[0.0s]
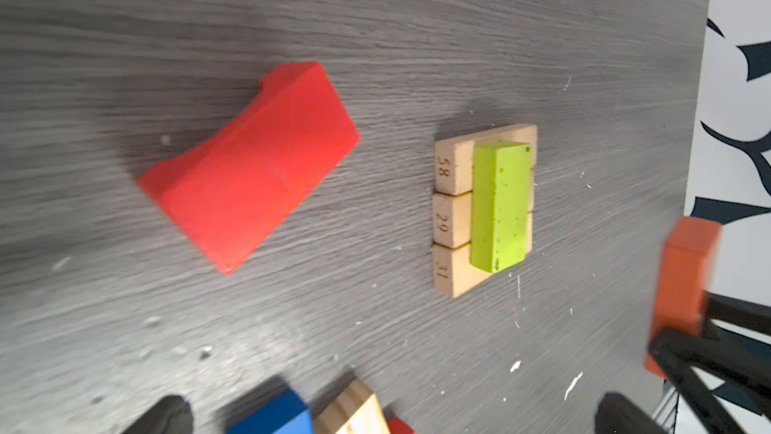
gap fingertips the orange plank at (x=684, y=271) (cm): 13
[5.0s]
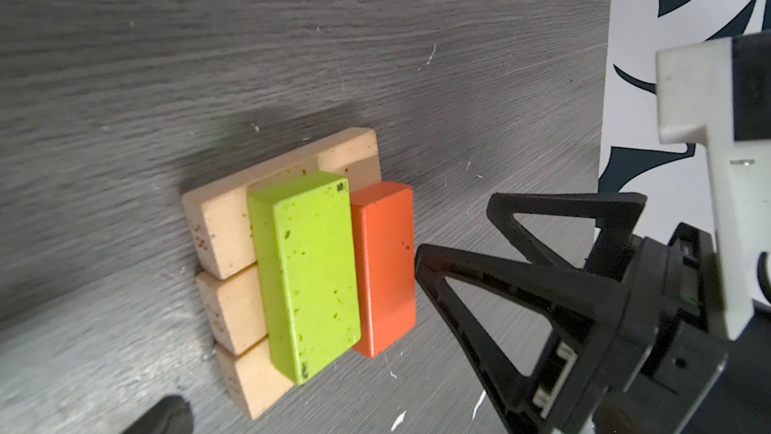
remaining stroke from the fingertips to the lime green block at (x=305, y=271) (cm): 4
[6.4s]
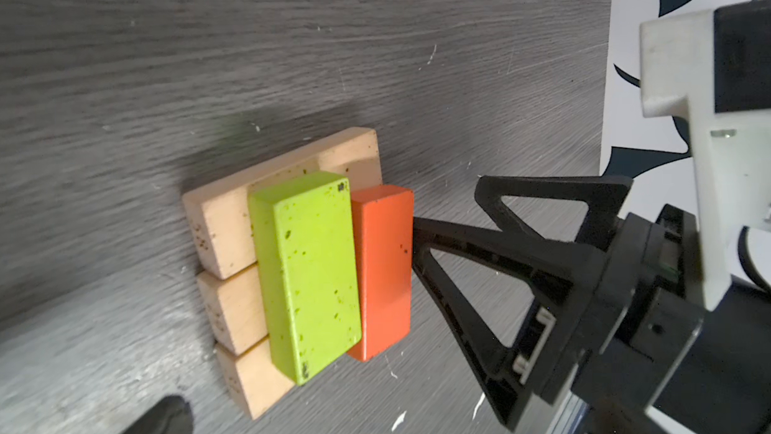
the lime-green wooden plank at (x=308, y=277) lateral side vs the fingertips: left
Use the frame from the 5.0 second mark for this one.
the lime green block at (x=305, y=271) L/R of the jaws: left
